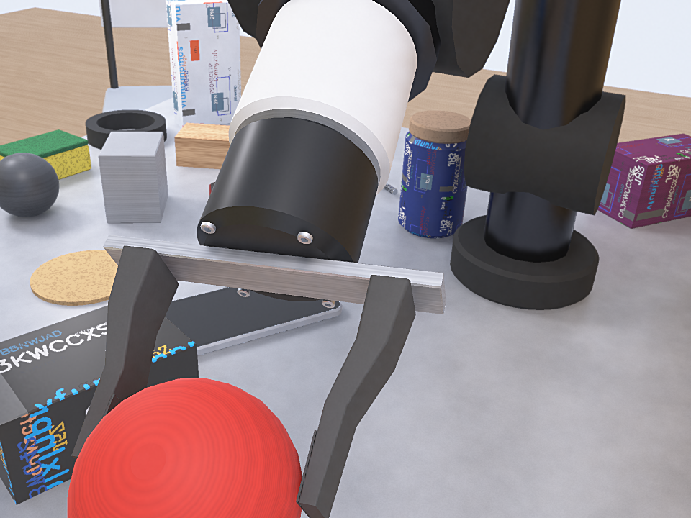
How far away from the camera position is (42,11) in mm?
6048

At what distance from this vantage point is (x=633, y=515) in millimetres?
437

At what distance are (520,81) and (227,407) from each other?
0.46 m

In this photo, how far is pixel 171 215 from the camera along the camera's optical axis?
30.43 inches

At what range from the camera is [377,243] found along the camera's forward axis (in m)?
0.74

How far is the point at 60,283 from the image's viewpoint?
63.4 centimetres

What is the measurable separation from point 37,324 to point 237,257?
1.335ft

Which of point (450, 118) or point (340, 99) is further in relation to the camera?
point (450, 118)

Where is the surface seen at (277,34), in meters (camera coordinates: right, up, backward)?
(-0.026, 0.087, -0.277)

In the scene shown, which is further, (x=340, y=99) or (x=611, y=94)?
(x=611, y=94)

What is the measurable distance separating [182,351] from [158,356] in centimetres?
1.6

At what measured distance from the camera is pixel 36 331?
1.542 ft

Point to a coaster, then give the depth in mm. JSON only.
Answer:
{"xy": [75, 278], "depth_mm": 642}

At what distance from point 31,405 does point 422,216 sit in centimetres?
43.8

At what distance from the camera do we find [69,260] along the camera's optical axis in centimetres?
66.9

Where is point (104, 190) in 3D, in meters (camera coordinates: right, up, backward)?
(-0.246, 0.070, -0.730)

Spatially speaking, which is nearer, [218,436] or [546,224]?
[218,436]

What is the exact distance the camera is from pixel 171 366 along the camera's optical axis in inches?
18.10

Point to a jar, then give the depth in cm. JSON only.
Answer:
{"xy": [434, 174], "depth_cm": 71.2}
